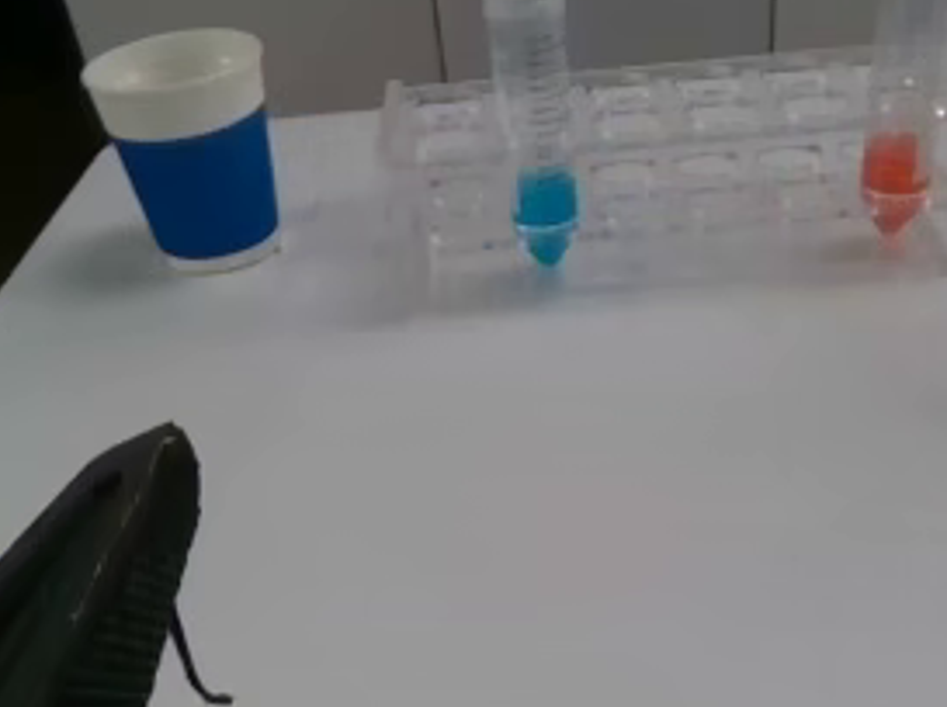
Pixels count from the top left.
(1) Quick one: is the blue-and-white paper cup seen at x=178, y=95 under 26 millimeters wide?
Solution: no
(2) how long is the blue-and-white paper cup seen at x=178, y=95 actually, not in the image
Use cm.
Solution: It measures roughly 10.7 centimeters.
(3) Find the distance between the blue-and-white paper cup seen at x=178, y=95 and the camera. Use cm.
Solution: The depth is 46.6 centimeters.
